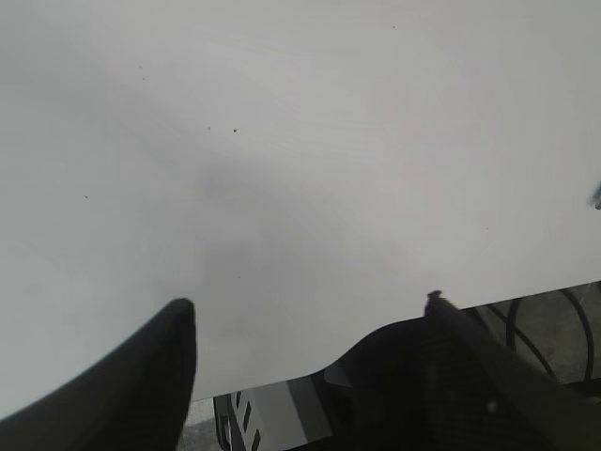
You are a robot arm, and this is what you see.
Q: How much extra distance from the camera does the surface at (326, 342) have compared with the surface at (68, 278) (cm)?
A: 4.7
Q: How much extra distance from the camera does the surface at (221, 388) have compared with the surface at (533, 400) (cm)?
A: 20.6
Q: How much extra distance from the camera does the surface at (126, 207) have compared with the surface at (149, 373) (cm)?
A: 15.0
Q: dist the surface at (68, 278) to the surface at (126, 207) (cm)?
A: 4.9
